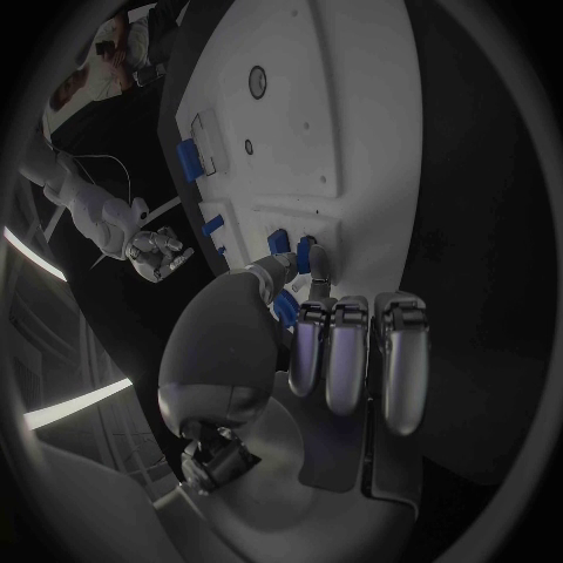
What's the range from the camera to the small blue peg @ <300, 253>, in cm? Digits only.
13.1
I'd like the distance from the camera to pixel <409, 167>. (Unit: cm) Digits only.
6.0
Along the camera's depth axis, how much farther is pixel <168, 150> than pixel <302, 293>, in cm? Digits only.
17.7
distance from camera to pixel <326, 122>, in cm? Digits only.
7.3
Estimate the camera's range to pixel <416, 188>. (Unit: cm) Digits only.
6.3
